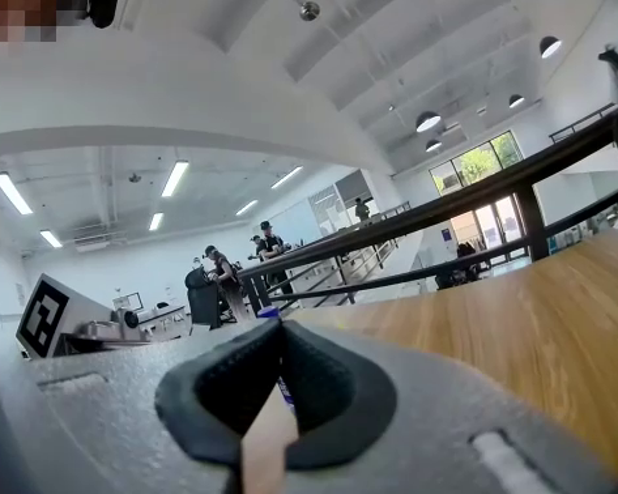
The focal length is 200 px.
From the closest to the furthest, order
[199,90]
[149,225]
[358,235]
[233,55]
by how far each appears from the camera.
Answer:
[358,235] < [199,90] < [233,55] < [149,225]

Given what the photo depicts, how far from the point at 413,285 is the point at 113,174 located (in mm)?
7637

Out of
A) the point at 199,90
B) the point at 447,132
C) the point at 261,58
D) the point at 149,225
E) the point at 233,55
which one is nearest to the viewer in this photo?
the point at 199,90

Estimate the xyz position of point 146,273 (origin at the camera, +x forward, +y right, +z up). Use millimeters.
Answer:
(5032, -5082, -998)

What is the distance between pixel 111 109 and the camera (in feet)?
2.594

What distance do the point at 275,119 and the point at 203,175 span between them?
340.5cm

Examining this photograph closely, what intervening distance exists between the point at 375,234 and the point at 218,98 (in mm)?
2072

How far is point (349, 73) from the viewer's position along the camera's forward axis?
3.452 metres

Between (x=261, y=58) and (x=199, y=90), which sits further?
(x=261, y=58)

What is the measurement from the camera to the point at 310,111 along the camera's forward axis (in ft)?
10.295

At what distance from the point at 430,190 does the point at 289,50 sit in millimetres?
6335

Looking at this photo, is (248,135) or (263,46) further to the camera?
(263,46)

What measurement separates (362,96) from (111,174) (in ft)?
20.040

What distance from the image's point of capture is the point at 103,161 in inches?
88.36

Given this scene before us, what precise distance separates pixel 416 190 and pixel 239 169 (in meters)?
6.147

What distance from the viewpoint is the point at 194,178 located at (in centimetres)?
455.0

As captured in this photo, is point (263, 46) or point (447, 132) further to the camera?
point (447, 132)

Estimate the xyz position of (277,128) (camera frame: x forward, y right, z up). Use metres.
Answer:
(2.231, -0.365, 1.510)

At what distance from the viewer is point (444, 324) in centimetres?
45.5

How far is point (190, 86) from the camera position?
1.346 metres

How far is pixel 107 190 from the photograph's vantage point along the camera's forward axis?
2984 millimetres

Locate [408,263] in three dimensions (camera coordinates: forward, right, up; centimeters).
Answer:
(431.4, 221.3, -38.8)

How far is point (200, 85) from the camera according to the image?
1.439 m
